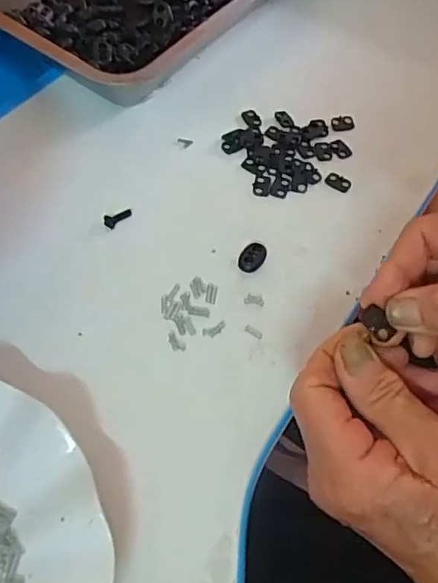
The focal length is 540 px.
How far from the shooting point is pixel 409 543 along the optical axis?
0.738 ft

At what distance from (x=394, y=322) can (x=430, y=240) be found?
44 mm

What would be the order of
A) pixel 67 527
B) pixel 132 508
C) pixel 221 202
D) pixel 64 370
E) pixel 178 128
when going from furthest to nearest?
pixel 178 128, pixel 221 202, pixel 64 370, pixel 132 508, pixel 67 527

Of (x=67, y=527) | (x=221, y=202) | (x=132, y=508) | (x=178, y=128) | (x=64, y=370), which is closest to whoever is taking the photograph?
(x=67, y=527)

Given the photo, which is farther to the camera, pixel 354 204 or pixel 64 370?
pixel 354 204

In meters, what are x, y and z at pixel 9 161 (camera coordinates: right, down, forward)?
(-0.148, -0.093, 0.386)

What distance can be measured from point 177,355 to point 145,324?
0.088 ft

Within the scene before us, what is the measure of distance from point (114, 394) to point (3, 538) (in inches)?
3.12

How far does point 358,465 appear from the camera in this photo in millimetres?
222

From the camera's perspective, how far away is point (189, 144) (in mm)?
396

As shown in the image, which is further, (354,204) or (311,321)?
(354,204)

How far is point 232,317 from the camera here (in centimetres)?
32.5

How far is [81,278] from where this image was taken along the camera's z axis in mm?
341

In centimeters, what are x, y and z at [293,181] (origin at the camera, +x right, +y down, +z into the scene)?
(5.3, -7.8, 37.7)

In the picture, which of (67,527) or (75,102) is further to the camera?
(75,102)

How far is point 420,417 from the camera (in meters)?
0.232

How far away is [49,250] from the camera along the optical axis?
352 mm

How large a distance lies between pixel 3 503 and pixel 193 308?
13.4 cm

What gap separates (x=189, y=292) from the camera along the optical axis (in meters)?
0.333

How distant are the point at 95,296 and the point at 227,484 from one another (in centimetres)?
13.1

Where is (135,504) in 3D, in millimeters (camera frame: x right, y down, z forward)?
(-40, 101, 277)

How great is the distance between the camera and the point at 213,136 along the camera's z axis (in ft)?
1.312
